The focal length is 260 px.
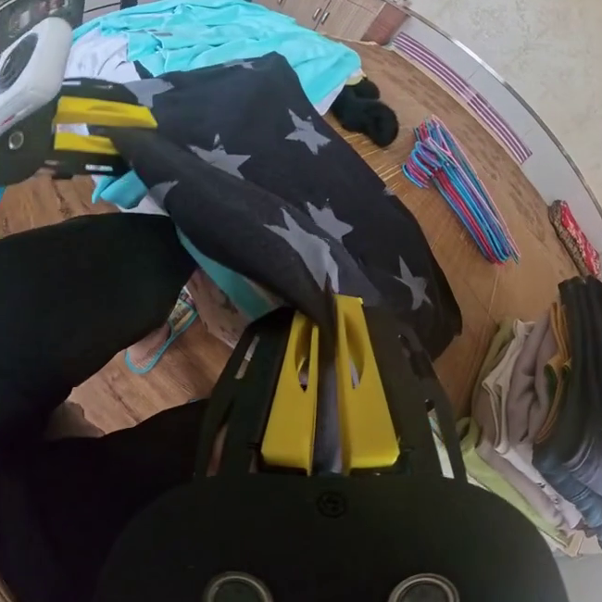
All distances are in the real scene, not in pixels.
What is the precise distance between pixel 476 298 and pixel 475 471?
0.36m

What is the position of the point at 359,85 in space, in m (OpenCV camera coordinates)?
(0.142, -0.586, 0.551)

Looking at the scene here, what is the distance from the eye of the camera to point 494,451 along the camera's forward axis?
0.925 feet

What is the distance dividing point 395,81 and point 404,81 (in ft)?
0.46

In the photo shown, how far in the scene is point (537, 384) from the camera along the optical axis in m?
0.27

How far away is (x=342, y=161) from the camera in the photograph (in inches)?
15.92

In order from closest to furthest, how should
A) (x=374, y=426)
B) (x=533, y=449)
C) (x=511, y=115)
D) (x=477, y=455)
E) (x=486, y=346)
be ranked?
(x=374, y=426) < (x=533, y=449) < (x=477, y=455) < (x=486, y=346) < (x=511, y=115)

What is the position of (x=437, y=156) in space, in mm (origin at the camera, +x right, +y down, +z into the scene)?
(304, -336, 486)

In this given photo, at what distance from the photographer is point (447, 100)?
1.25 m

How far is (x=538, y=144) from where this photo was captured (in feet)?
3.96

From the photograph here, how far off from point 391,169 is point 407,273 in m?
0.32

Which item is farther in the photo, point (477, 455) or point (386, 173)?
point (386, 173)

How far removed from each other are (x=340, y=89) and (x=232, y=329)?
60.4 centimetres

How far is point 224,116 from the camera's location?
12.63 inches

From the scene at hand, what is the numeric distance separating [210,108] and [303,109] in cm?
17.2

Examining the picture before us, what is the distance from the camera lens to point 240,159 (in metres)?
0.32

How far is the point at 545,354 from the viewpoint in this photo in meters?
0.30

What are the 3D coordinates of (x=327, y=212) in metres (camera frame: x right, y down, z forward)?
(0.035, -0.124, 0.350)

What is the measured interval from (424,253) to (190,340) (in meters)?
0.74

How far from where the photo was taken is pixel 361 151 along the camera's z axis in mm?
518

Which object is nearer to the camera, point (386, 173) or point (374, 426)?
point (374, 426)

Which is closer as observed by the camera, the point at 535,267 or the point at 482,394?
the point at 482,394

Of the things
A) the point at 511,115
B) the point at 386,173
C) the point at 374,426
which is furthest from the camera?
the point at 511,115
